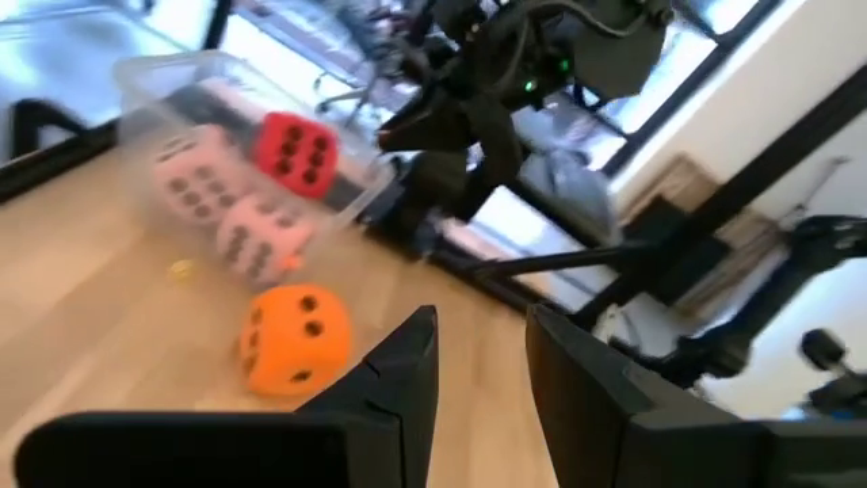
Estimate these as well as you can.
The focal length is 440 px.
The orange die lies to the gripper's left.
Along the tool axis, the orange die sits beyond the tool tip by 9 in.
